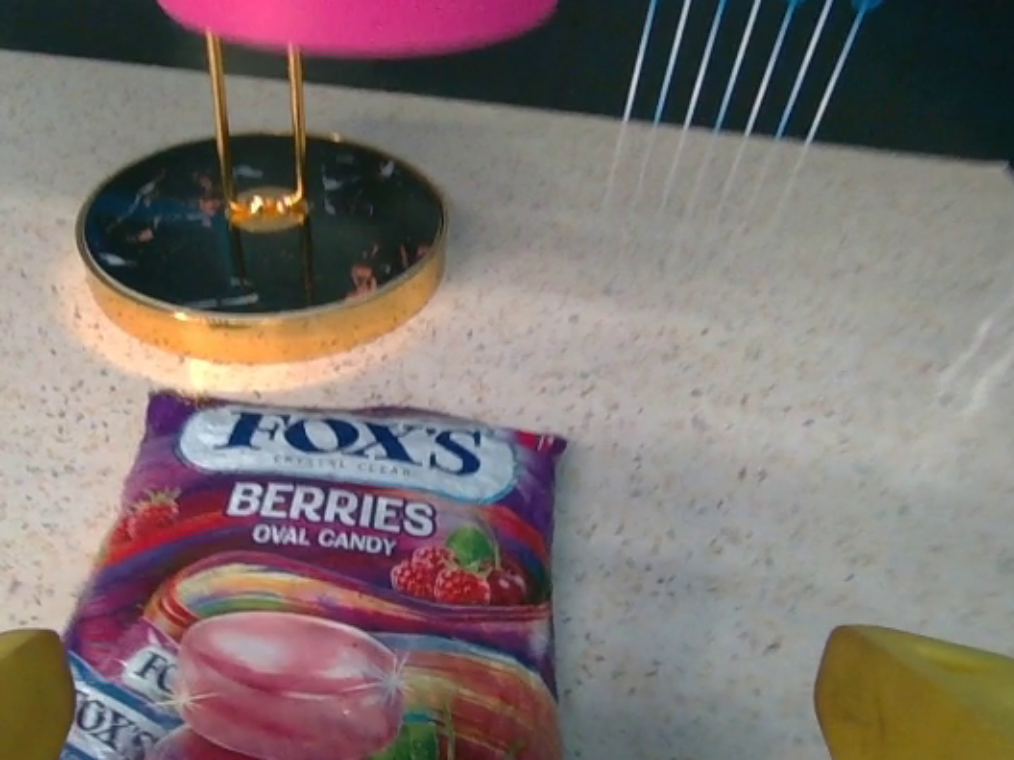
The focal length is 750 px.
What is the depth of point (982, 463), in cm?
26.5
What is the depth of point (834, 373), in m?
0.296
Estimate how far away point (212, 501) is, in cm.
19.5
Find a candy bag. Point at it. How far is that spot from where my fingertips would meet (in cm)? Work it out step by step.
Where the fingertips would meet: pixel (442, 668), depth ≈ 9.3 cm
Candy bag: pixel (323, 632), depth ≈ 17.0 cm
Forward = object depth - fingertip depth = 17.0 - 9.3 = 7.7 cm
Right of the fingertips ≈ -2.6 cm
Down from the fingertips ≈ 2.0 cm
Straight-line distance = √(forward² + right² + down²) = √(7.7² + (-2.6)² + 2.0²) = 8.4 cm
